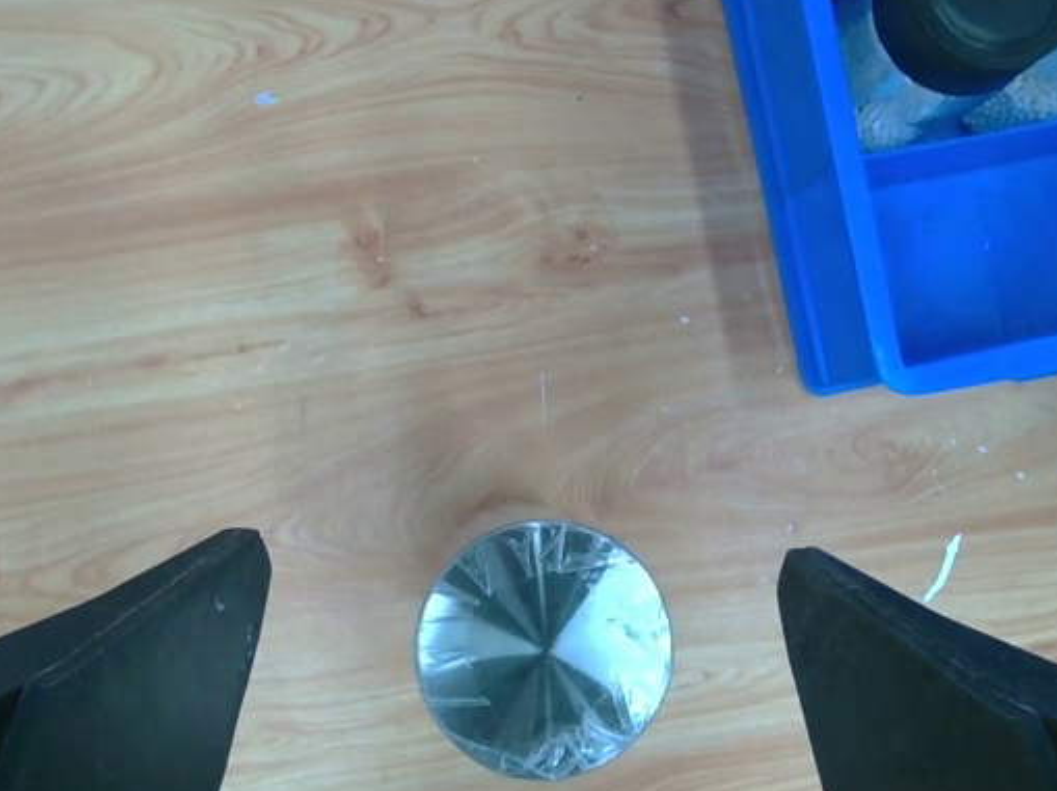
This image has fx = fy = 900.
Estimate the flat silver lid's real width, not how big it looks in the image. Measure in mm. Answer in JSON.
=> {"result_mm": 67}
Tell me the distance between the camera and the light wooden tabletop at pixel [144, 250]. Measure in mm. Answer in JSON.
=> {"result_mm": 381}
